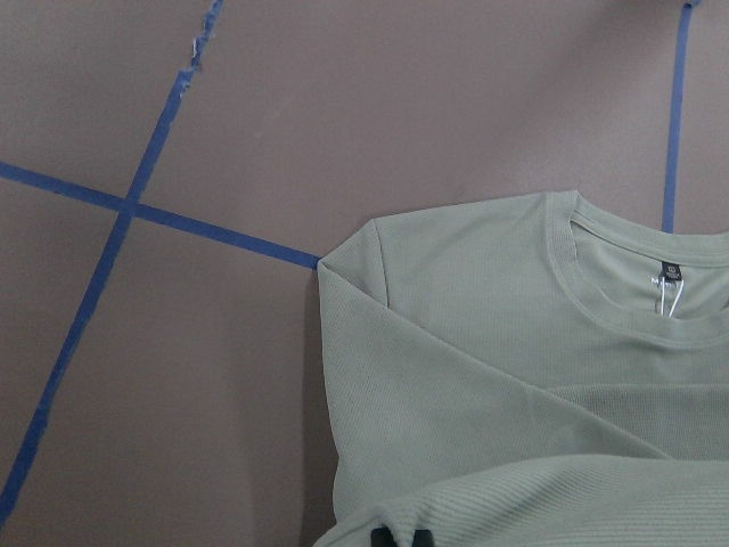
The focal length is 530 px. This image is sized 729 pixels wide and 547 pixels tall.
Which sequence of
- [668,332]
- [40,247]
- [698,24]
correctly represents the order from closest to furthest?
[40,247] < [668,332] < [698,24]

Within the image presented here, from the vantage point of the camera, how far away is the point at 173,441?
1.063ft

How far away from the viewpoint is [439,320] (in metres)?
0.367

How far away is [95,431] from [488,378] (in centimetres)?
25.2

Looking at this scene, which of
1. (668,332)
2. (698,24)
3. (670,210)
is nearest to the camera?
(668,332)

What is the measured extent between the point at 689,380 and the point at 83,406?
0.416m

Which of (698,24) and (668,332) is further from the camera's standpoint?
(698,24)

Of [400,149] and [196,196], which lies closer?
[196,196]

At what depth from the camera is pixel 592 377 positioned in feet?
1.236

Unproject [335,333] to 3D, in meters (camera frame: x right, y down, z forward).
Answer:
(-0.020, 0.038, 0.357)

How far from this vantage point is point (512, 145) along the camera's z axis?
0.422 meters

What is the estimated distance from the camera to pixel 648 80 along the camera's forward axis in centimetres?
46.3

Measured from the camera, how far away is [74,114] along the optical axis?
37.0 cm

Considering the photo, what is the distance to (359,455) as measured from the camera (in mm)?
336

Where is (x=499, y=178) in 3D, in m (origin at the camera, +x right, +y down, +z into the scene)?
(0.104, -0.076, 0.411)

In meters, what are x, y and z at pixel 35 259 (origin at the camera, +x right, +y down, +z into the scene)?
(-0.210, -0.011, 0.337)

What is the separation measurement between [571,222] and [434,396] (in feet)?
0.573

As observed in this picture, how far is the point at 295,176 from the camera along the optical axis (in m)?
0.384

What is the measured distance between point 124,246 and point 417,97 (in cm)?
24.4

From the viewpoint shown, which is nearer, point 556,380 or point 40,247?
point 40,247

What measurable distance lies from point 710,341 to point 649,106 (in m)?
0.204

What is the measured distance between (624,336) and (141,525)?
347mm

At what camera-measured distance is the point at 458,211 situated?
397 millimetres
